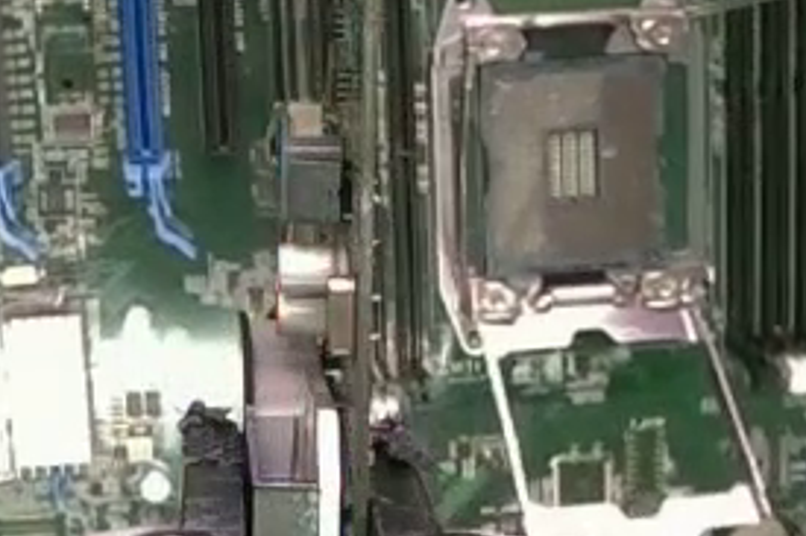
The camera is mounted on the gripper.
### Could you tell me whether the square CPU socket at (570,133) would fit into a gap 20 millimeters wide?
no

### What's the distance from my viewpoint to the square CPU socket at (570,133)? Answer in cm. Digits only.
31

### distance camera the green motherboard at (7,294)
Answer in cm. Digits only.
31

